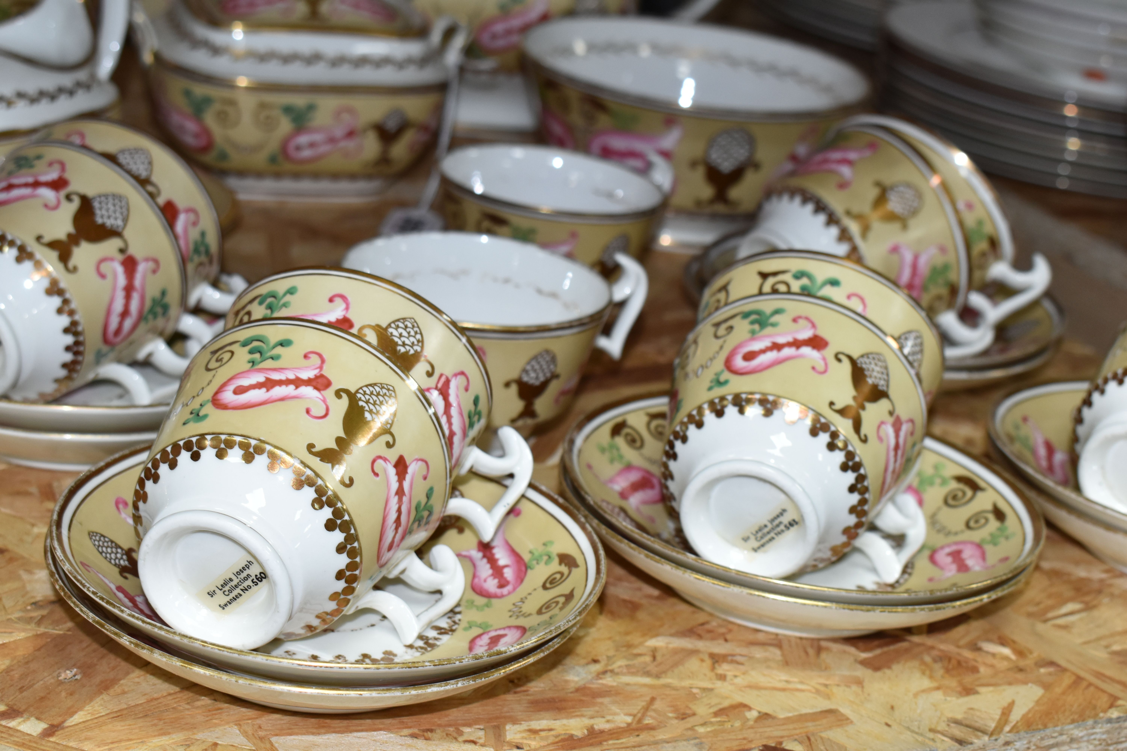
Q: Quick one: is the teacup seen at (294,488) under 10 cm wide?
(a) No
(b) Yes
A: (b)
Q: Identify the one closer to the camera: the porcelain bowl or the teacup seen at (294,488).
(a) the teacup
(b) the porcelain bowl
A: (a)
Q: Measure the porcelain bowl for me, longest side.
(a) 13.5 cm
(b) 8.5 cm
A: (a)
